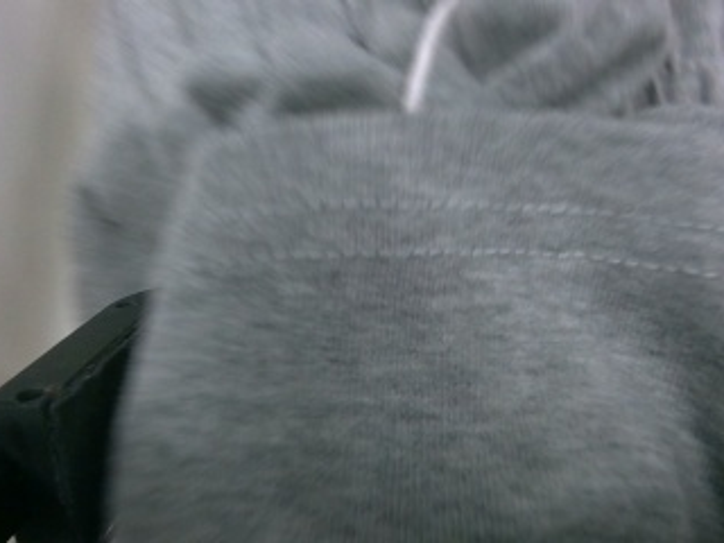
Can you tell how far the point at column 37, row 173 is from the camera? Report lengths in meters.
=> 0.139m.
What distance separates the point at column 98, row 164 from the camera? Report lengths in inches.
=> 5.0in.
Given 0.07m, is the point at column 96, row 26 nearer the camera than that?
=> No.
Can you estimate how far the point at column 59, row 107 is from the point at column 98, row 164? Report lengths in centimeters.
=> 3.1cm.
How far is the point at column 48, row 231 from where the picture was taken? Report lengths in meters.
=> 0.132m.
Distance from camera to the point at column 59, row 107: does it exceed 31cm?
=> No.
